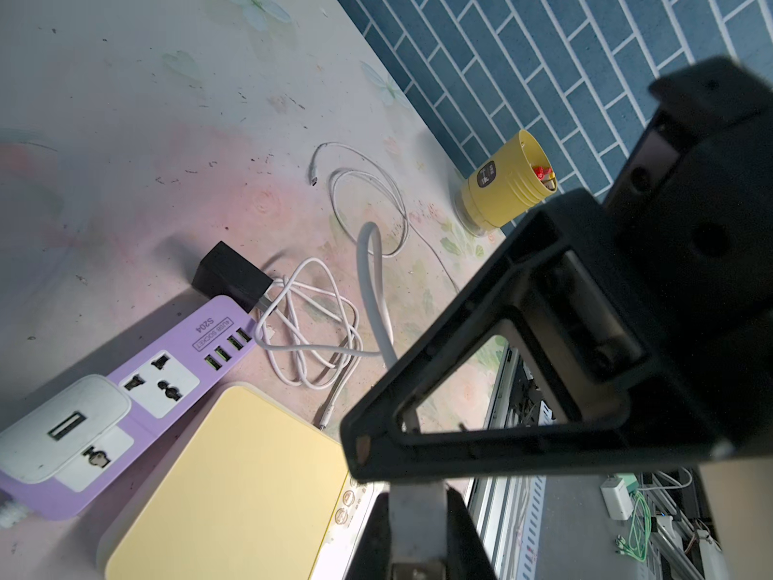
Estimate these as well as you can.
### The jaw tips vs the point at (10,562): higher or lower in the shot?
higher

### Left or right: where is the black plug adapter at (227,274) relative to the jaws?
left

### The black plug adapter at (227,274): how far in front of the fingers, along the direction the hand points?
0.183m

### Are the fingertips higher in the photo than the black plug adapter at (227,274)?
no

